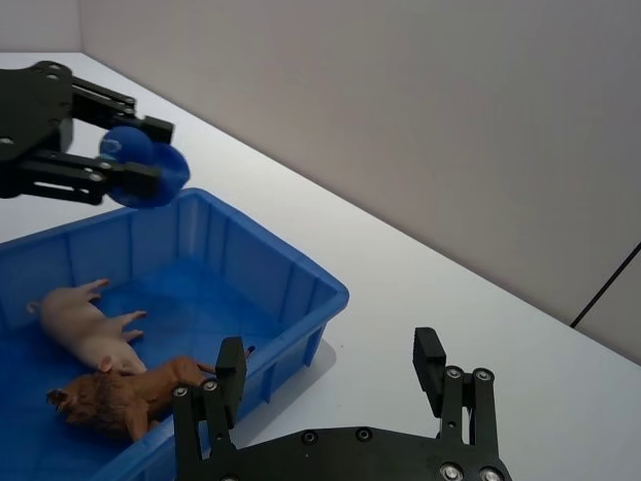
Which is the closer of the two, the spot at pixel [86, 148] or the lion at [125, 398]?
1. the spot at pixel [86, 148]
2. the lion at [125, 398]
2. the lion at [125, 398]
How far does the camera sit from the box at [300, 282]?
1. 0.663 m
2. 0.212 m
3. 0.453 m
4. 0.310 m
4. 0.310 m
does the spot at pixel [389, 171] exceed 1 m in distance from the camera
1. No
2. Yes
1. No
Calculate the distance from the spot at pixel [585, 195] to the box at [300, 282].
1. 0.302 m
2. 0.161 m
1. 0.302 m
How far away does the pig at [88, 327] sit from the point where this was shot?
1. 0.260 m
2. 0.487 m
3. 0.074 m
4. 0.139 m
1. 0.260 m
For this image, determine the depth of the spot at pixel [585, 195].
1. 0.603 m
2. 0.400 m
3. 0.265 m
2. 0.400 m
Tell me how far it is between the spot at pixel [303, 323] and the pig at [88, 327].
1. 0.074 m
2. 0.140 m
2. 0.140 m
